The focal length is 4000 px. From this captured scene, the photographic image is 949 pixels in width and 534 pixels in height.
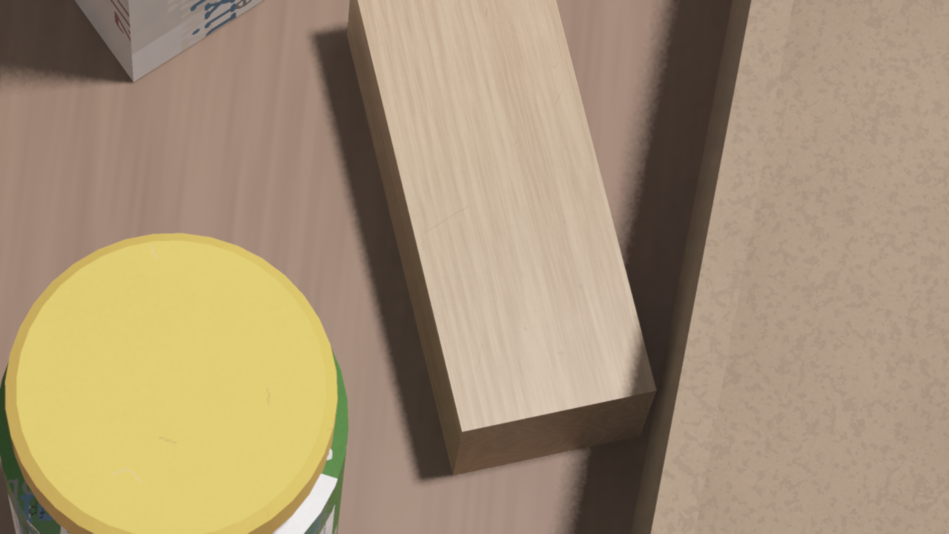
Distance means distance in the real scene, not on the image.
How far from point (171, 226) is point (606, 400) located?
0.104 m

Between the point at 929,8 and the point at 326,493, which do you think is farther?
the point at 929,8

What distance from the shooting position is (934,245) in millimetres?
839

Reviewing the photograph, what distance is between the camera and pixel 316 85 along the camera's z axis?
33.26 inches

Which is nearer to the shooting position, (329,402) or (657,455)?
(329,402)

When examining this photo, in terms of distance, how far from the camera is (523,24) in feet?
2.676

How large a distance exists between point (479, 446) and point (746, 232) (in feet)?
0.258

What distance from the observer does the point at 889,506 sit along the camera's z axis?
82.0 cm

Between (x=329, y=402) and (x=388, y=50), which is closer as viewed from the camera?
(x=329, y=402)

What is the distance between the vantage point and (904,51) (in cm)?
85.2

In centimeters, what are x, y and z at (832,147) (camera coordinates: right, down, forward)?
(7.6, -2.5, 84.4)

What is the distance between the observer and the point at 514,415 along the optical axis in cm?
79.0

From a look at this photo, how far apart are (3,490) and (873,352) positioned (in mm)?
182

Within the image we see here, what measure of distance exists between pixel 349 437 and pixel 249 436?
140 mm

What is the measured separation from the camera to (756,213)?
838 millimetres

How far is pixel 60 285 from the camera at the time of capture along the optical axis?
0.689m

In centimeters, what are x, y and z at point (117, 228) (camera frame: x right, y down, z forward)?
(-7.4, -0.8, 83.2)
